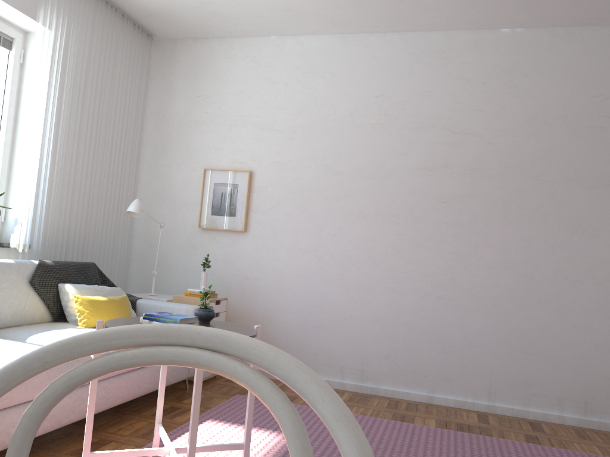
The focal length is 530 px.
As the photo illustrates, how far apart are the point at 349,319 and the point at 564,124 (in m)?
2.18

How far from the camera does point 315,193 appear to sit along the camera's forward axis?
438cm

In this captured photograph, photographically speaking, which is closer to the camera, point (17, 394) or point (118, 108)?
point (17, 394)

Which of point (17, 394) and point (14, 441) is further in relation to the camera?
point (17, 394)

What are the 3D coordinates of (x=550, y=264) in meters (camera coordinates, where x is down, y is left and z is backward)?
(0.20, -1.79, -3.86)

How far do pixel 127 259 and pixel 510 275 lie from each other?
325 centimetres

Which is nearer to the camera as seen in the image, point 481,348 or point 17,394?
point 17,394

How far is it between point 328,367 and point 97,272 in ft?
6.30

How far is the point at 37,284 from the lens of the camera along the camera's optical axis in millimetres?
3239

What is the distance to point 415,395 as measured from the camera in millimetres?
4041

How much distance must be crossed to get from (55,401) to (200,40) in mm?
4769

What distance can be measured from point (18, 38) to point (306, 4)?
2.07 m

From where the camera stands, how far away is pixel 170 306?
12.3 ft

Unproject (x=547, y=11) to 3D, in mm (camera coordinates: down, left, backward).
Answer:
(-1605, -1717, -3746)

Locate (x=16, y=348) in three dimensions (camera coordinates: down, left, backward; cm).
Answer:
(52, 135, -248)

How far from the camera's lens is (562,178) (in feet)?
12.7

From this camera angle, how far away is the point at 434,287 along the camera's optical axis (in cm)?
407

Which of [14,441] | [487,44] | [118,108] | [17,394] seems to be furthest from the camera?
[118,108]

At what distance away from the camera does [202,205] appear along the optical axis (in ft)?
15.1

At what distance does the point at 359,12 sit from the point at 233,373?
4.03 m

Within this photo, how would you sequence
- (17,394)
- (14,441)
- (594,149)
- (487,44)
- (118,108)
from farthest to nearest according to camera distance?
(118,108) > (487,44) > (594,149) > (17,394) > (14,441)

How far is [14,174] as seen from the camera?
372cm

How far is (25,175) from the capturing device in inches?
138
